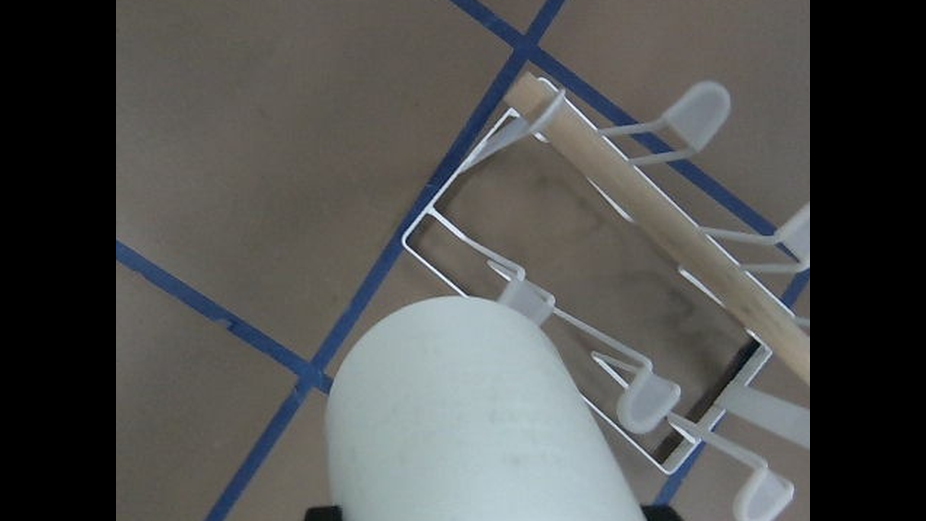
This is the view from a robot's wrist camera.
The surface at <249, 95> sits 39.6 cm from the camera.
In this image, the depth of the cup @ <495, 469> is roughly 12.5 cm.
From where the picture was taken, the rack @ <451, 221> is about 41.4 cm away.
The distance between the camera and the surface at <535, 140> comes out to 41.9 cm.
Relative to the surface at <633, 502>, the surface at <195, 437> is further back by 26.1 cm.
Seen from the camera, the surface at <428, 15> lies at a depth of 40.9 cm.
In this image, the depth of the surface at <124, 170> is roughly 38.7 cm.
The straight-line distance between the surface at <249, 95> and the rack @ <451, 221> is 14.0 cm.
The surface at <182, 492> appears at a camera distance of 39.5 cm.
